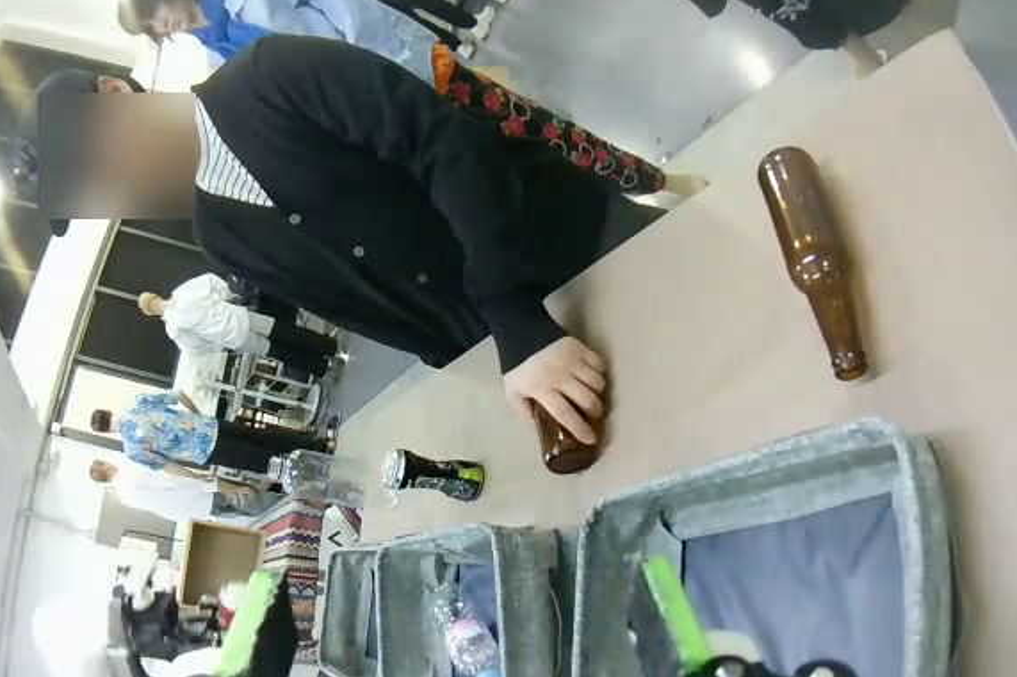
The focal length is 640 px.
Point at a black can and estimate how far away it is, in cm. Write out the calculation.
Pixel: (431, 476)
Opposite edges: (386, 468), (483, 483)
Size in pixels = √((483 − 386)² + (483 − 468)²) = 98 px
Physical size ≈ 13.3 cm
Distance = focal length × physical size ÷ size in pixels = 640 × 13.3 ÷ 98 = 86.9 cm
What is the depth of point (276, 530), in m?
2.376
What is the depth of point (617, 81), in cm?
216.5
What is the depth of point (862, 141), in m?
0.411
